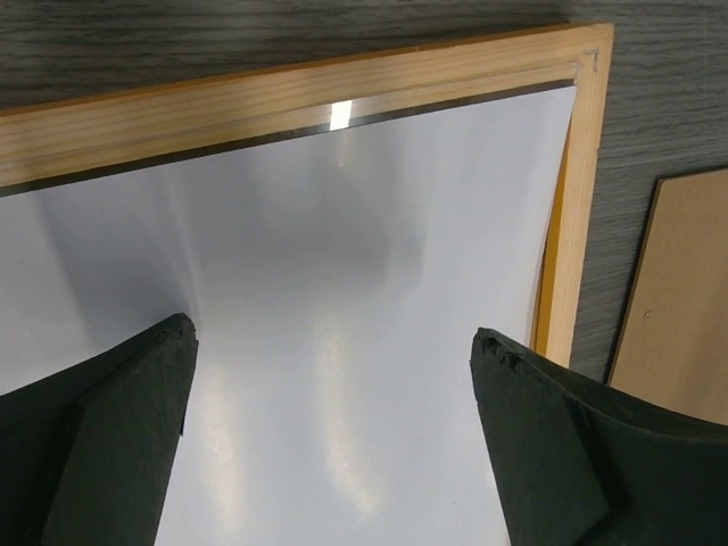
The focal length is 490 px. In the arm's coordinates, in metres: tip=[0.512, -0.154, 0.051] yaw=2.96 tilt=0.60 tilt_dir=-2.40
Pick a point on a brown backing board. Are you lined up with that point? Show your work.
Brown backing board: at (721, 355)
Going straight down, the gripper lands at: (303, 296)
Offset right in the picture ≈ 0.272 m
Offset up in the picture ≈ -0.092 m
Picture right, in the arm's axes = (cos(yaw), sin(yaw)) = (cos(2.96), sin(2.96)) = (-0.984, 0.181)
Picture up, in the arm's axes = (-sin(yaw), cos(yaw)) = (-0.181, -0.984)
Move = offset right × picture right + offset up × picture up = 0.272 × (-0.984, 0.181) + (-0.092) × (-0.181, -0.984) = (-0.251, 0.140) m
New position = tip + move = (0.512, -0.154) + (-0.251, 0.140) = (0.261, -0.014) m
Distance to move = √((-0.251)² + 0.140²) = 0.287 m
Lined up (within 0.02 m)? 0.287 ≥ 0.02, so no
